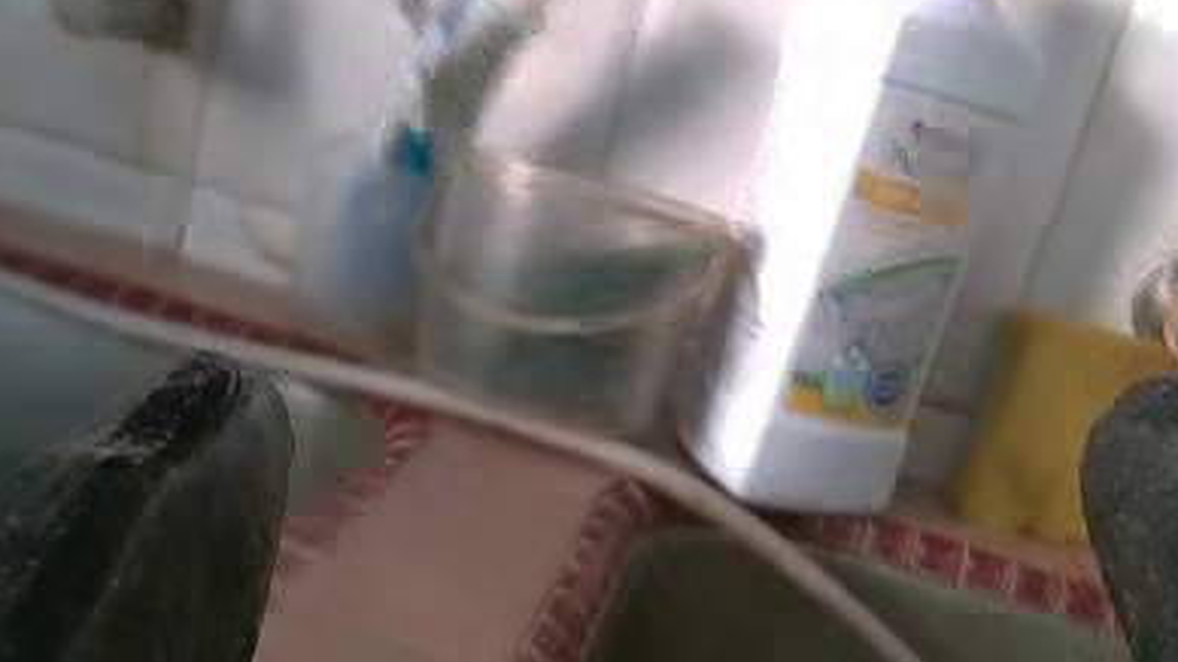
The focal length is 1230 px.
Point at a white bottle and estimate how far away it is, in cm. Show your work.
Pixel: (906, 80)
Endpoints: (759, 164), (971, 241)
Apparent span = sqrt((971 - 759)**2 + (241 - 164)**2) = 226 px
Real span ~ 8.2 cm
Depth = focal length * real span / apparent span = 1230 * 8.2 / 226 = 44.6 cm
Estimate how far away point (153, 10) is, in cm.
53.0
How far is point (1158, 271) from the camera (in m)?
0.506
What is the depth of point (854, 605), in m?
0.447
